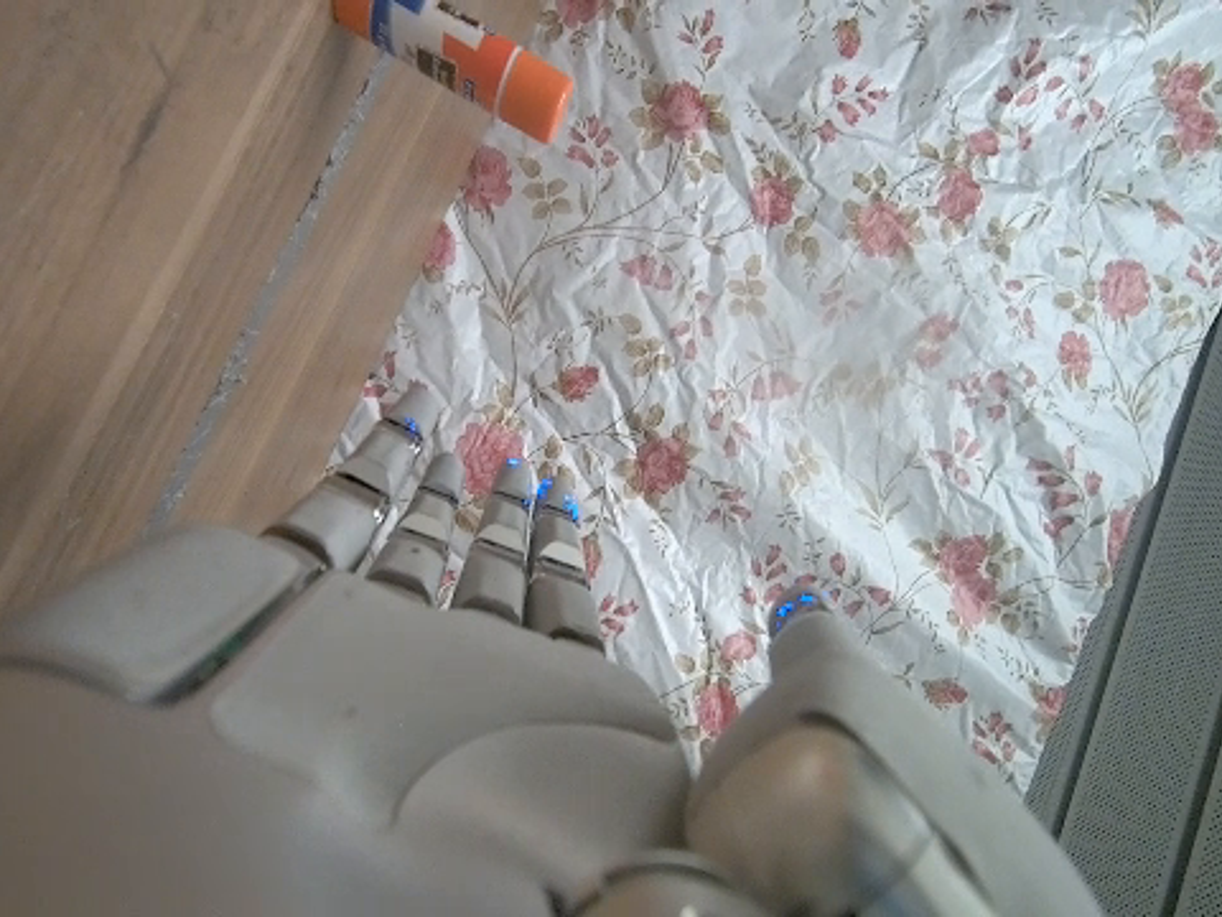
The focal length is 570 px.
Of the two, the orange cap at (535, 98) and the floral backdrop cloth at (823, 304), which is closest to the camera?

orange cap

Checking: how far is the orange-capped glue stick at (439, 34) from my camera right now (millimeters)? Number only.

236

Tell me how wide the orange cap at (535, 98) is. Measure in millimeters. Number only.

26

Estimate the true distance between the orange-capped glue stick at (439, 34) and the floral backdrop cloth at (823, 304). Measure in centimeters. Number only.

49.7

